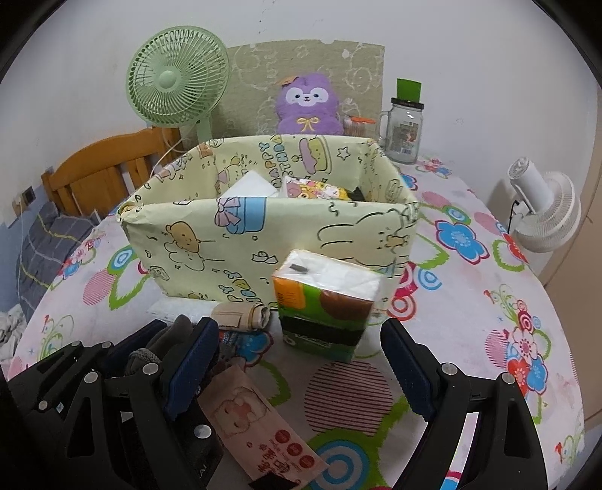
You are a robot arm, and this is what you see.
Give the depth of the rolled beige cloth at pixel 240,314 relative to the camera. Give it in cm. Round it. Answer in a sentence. The rolled beige cloth at pixel 240,314 lies at roughly 15 centimeters from the camera.
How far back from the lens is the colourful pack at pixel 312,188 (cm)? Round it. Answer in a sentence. The colourful pack at pixel 312,188 is at a depth of 19 centimeters.
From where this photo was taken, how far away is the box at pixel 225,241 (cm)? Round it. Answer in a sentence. The box at pixel 225,241 lies at roughly 13 centimeters from the camera.
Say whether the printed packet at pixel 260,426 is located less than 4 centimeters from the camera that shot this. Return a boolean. False
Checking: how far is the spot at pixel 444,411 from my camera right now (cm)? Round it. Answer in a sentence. The depth of the spot at pixel 444,411 is 5 centimeters.
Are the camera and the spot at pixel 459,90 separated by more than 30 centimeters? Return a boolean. True
